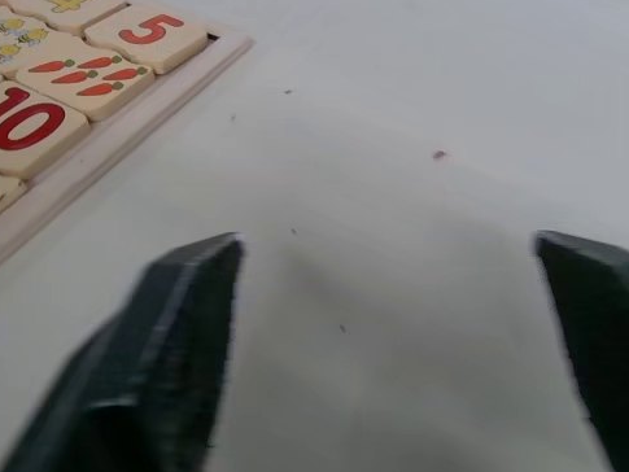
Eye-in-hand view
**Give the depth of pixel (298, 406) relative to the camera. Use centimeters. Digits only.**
10.7

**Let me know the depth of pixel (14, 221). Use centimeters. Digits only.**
13.4

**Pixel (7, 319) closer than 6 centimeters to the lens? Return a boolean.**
False

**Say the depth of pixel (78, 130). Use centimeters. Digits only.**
15.1

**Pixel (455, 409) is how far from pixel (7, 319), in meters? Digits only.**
0.103

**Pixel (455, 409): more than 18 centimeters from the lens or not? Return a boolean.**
False

